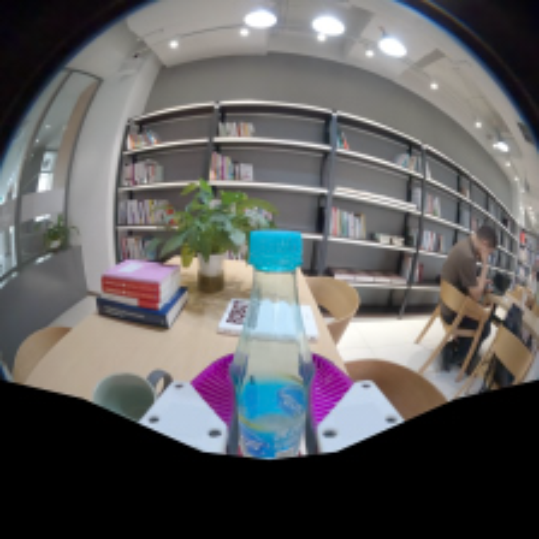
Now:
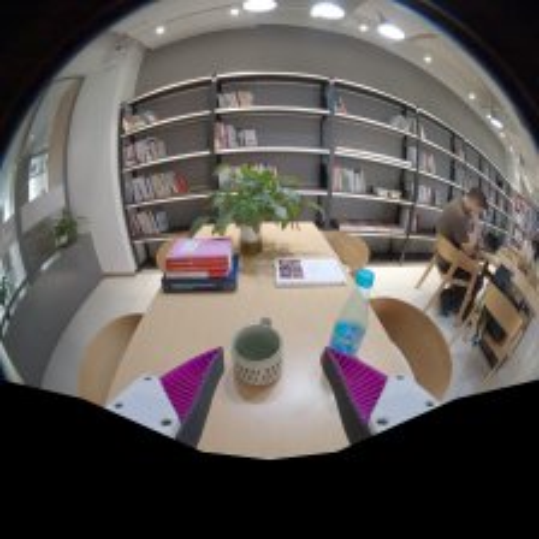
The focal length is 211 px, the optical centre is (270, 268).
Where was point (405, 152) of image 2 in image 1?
[410, 195]
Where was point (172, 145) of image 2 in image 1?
[169, 172]
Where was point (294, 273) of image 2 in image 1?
[246, 319]
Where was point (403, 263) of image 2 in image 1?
[402, 316]
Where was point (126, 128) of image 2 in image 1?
[129, 146]
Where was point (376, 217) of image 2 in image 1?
[376, 267]
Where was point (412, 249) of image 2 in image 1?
[413, 300]
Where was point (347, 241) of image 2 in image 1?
[336, 288]
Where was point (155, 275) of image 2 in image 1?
hidden
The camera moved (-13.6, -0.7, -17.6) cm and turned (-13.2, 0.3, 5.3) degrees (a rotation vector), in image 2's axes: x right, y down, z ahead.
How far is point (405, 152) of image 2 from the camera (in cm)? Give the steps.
Match in image 1: (410, 195)
Lens distortion: too large to triangulate
Depth: about 186.5 cm
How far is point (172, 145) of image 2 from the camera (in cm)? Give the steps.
Match in image 1: (169, 172)
Lens distortion: too large to triangulate
Depth: about 178.6 cm
